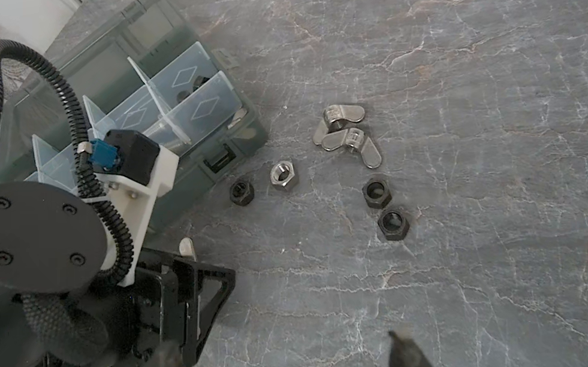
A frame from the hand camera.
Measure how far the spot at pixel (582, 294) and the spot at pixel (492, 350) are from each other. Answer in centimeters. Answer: 6.5
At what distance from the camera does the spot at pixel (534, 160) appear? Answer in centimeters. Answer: 31.3
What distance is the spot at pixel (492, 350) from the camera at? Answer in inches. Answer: 10.8
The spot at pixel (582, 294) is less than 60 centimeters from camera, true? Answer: yes
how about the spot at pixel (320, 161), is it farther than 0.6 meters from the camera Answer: no
